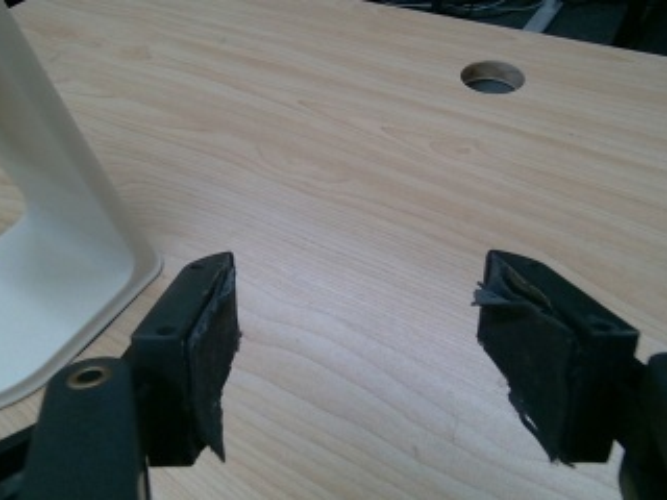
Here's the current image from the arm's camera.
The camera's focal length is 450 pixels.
- Camera distance of the stand? Give it in meters.
- 0.238 m
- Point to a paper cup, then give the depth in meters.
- not in view
- distance from camera to point (299, 353)? Give it in meters.
- 0.227 m
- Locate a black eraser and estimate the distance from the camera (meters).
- not in the image
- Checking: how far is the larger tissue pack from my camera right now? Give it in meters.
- not in this picture
- Point (207, 394) is how far from the camera? Give it in meters.
- 0.077 m
